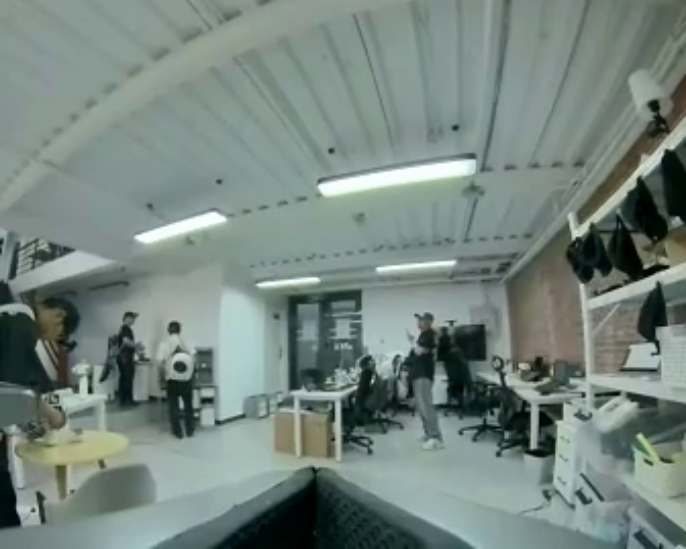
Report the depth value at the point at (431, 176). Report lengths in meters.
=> 2.292 meters
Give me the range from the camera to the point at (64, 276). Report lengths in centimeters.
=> 451.1 centimeters
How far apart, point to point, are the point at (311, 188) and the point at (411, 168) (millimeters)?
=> 1266 millimeters
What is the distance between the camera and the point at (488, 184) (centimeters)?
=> 296.9 centimeters
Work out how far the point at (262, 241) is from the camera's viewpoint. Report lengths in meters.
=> 4.498 meters
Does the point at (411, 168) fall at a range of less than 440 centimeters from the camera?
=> yes
